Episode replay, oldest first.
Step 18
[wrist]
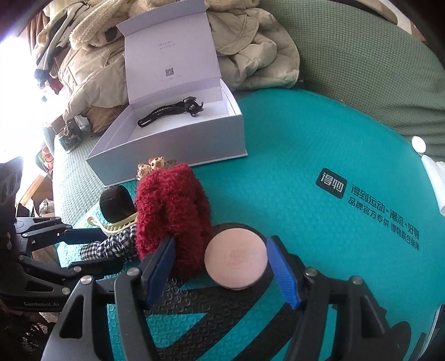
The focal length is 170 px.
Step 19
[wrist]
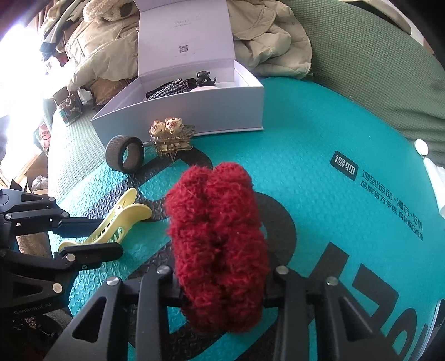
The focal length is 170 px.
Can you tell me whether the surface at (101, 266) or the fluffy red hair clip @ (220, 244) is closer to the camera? The fluffy red hair clip @ (220, 244)
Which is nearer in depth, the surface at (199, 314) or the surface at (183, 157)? The surface at (199, 314)
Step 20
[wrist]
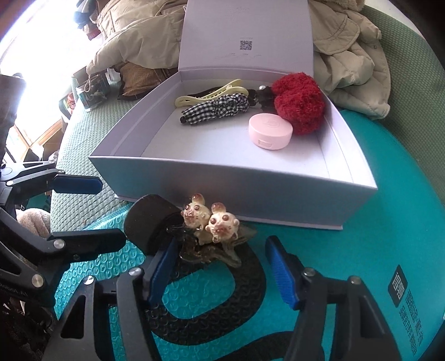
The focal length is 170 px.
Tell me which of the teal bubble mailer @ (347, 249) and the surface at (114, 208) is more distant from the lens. The surface at (114, 208)
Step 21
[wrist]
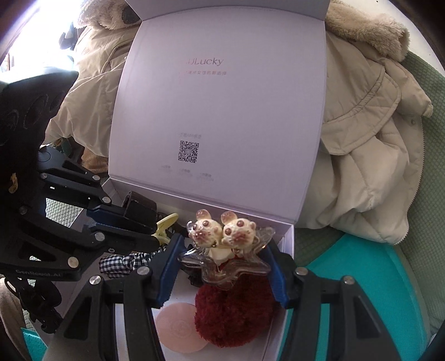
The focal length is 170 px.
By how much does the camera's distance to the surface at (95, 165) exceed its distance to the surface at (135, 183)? 7.5 cm
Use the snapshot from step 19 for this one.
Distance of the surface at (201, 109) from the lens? 17.7 cm
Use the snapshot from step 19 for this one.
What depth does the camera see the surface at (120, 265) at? 11.8 cm
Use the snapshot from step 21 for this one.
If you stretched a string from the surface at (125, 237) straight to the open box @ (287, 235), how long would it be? 13.8 cm
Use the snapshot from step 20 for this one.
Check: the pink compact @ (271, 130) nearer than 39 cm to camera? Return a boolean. True
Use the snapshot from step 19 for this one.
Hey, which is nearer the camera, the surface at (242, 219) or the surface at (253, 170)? The surface at (242, 219)
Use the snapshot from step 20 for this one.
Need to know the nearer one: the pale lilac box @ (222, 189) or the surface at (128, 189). The pale lilac box @ (222, 189)
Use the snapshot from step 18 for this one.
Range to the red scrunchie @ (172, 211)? 11.7 cm
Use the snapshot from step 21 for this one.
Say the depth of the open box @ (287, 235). 14.8 cm
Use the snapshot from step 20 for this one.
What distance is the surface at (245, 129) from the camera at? 20.3 cm
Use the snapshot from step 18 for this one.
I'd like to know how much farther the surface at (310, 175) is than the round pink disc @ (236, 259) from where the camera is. 6.6 cm
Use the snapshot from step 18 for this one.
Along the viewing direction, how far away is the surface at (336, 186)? 17.4 cm
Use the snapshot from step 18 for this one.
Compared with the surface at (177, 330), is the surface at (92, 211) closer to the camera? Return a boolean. False
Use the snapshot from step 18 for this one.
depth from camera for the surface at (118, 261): 13.1 cm
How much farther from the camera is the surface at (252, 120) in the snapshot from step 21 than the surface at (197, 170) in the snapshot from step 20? 3.2 cm
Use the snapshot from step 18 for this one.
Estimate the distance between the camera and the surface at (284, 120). 27.1 cm
